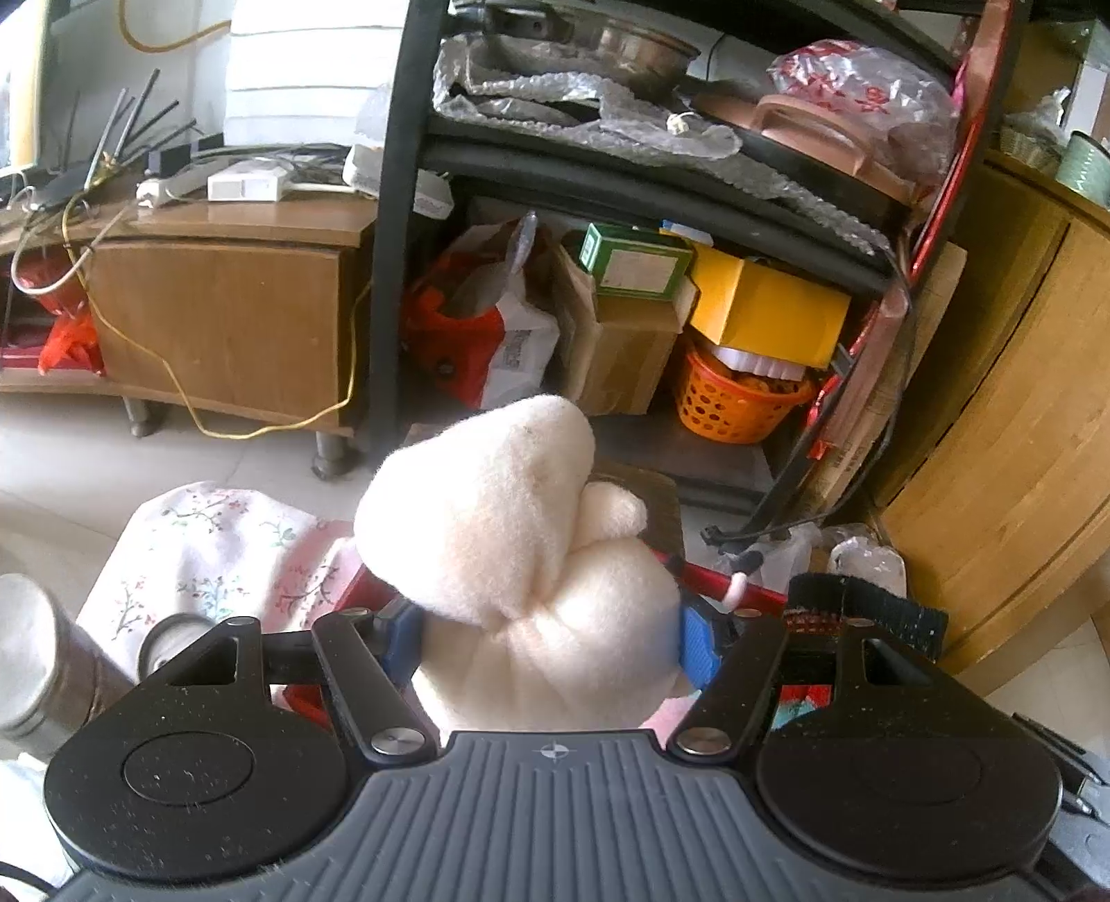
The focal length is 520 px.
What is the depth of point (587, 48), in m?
0.359
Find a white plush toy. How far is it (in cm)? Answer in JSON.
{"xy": [553, 624], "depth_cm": 11.5}
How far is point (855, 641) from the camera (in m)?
0.080
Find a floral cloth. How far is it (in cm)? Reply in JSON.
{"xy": [206, 549], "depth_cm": 32.0}
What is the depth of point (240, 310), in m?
0.508
